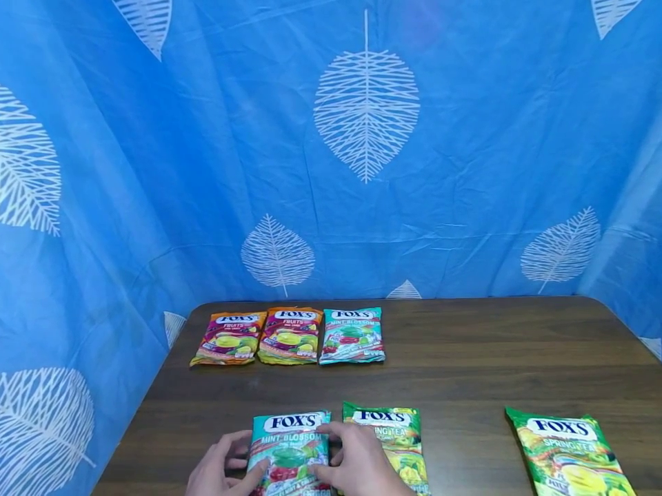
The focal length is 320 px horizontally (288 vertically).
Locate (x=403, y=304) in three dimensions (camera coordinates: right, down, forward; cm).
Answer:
(17.9, 15.5, 79.9)

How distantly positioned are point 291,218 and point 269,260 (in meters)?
0.134

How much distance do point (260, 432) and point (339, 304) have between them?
38.6 centimetres

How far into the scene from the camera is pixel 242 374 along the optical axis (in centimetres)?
65.2

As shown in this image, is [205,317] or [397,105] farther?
[205,317]

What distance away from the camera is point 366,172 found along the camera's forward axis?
58.7 cm

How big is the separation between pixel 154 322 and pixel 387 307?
515 millimetres

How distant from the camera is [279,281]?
77.3 centimetres

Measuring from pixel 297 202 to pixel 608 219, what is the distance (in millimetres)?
625

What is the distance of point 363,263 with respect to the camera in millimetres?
746

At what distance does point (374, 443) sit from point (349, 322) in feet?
1.020

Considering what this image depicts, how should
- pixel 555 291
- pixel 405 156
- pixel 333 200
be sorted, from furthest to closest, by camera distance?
pixel 555 291, pixel 333 200, pixel 405 156

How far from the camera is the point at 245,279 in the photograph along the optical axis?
0.780 m

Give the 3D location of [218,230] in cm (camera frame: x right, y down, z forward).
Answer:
(-23.7, -4.1, 68.1)

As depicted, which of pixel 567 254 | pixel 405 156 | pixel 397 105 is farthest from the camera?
pixel 567 254

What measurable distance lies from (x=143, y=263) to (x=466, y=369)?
0.679 meters

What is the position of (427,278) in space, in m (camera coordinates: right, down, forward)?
(0.230, 0.080, 0.769)

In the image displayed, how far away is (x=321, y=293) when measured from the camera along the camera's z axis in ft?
2.675

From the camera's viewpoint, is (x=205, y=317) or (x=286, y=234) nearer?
(x=286, y=234)

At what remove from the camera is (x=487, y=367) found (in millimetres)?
637

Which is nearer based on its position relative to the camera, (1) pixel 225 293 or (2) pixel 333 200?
(2) pixel 333 200

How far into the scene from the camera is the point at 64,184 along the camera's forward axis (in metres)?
0.470

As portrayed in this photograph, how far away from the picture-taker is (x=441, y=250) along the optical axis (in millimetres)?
704
